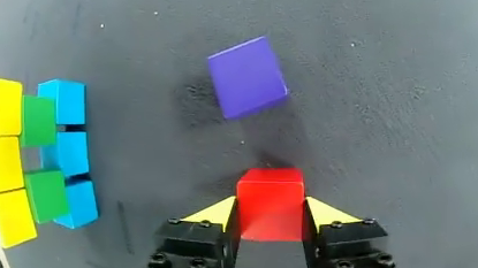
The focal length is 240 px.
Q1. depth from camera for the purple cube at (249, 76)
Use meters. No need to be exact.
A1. 0.11

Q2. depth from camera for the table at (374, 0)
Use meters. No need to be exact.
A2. 0.14

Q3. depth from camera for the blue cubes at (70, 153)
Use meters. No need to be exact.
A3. 0.12

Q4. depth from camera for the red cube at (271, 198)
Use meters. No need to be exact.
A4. 0.10

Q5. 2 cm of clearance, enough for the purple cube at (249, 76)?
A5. no

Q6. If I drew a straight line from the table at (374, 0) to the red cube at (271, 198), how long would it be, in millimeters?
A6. 133

